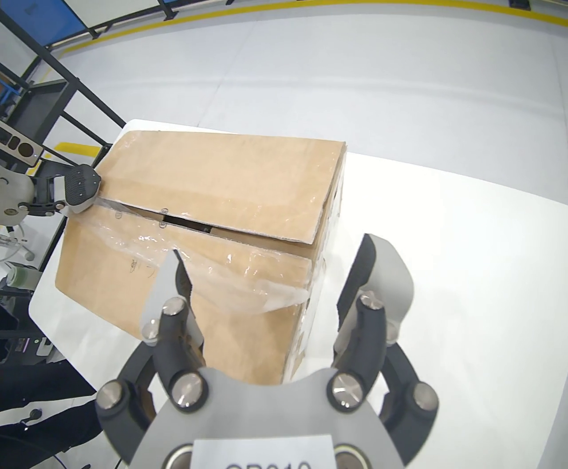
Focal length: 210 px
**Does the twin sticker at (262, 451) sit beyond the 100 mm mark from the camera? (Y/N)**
N

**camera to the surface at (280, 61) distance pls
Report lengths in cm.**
About 145.5 cm.

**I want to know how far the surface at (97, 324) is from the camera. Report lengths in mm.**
Looks like 427 mm.

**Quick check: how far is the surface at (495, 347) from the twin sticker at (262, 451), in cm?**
Roughly 36.3 cm in a straight line.

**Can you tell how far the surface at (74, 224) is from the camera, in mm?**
It's about 268 mm away.

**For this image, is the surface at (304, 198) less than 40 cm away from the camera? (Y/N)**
Y

